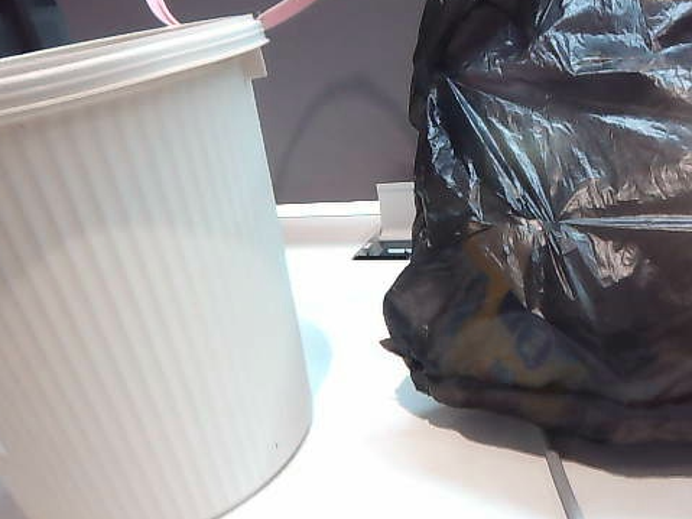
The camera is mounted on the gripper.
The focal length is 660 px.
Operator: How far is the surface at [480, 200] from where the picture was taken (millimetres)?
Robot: 363 millimetres.
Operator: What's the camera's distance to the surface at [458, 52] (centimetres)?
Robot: I'd estimate 47.1 centimetres.
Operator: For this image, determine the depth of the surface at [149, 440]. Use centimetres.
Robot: About 34.8 centimetres from the camera.
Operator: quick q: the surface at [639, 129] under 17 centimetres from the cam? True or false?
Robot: False.
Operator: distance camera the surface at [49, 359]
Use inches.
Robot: Its depth is about 12.6 inches.
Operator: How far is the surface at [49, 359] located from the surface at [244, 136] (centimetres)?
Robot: roughly 14.3 centimetres
